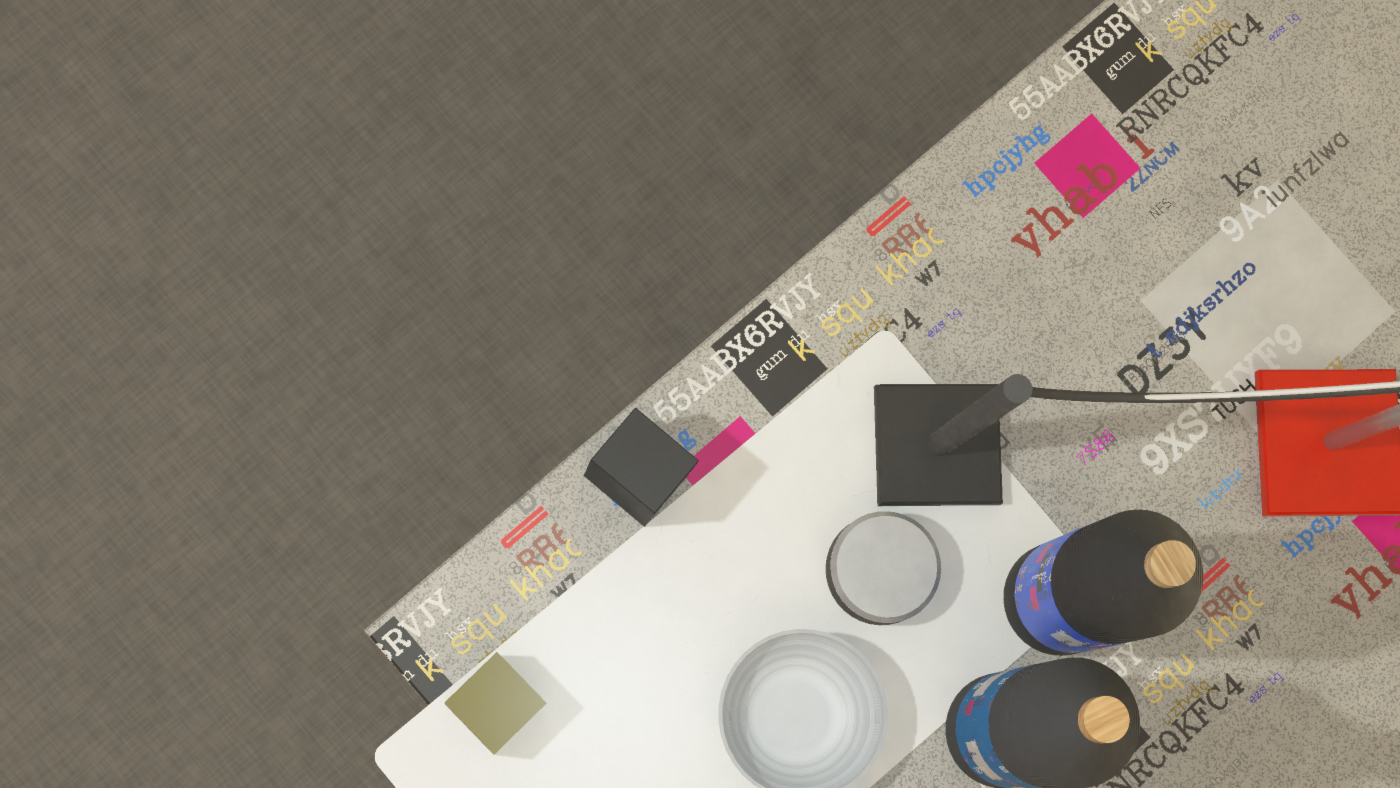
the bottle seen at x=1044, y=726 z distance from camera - 1.66 m
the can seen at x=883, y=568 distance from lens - 1.89 m
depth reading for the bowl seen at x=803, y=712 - 1.90 m
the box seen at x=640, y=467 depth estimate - 1.82 m
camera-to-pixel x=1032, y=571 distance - 1.85 m
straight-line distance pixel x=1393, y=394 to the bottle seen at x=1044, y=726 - 0.50 m
